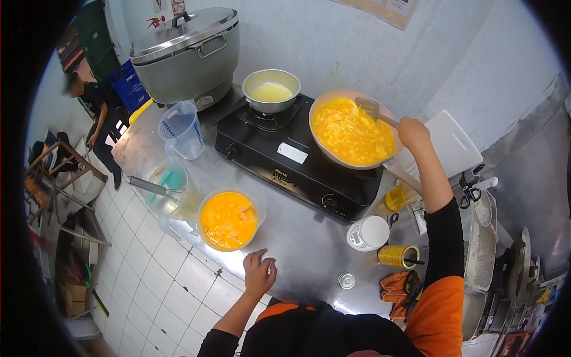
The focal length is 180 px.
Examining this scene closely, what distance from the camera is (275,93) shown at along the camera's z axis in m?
0.59

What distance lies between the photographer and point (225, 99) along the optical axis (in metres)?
0.77

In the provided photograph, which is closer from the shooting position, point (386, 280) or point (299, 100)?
point (386, 280)

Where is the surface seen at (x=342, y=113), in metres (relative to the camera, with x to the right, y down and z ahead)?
(0.127, -0.207, 0.562)

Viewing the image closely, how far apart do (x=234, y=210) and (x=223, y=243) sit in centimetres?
8.3

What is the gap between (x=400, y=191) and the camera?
0.60m

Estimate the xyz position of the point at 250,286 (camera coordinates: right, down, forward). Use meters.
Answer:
(-0.147, 0.301, 0.422)

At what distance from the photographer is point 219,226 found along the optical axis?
37.9 cm

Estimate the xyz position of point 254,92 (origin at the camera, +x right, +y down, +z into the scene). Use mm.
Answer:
(-173, -300, 583)

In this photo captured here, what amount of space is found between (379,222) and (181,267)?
58.23 inches

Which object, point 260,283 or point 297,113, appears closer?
point 260,283

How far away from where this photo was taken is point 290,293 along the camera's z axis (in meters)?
0.47

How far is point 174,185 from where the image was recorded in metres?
0.53

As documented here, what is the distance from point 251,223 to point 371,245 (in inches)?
15.44

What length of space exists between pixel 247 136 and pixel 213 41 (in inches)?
14.38

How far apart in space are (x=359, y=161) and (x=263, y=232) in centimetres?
35.9

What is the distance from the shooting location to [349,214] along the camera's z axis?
0.56 meters

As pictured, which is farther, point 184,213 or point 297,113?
point 297,113

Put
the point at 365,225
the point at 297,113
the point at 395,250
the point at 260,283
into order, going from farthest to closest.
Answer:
the point at 297,113 → the point at 365,225 → the point at 395,250 → the point at 260,283

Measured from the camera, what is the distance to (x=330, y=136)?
0.51m

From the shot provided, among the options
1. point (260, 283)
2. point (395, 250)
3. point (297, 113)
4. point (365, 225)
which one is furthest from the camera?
point (297, 113)

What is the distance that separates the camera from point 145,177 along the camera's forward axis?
0.52 meters

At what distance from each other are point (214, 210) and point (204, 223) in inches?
1.61
